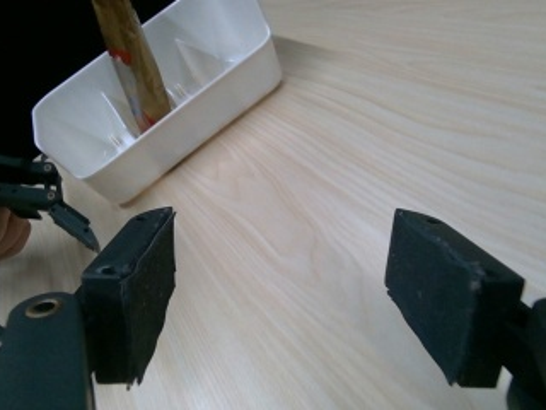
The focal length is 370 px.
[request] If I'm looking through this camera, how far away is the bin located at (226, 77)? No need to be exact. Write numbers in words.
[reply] three hundred thirty millimetres
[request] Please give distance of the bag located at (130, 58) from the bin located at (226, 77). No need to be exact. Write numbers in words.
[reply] eighty-six millimetres
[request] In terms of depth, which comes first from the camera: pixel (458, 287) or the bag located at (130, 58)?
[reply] pixel (458, 287)
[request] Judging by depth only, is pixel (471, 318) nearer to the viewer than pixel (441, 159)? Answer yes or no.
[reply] yes
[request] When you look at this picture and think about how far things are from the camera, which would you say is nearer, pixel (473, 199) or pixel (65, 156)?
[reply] pixel (473, 199)
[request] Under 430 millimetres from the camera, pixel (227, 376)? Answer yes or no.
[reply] yes
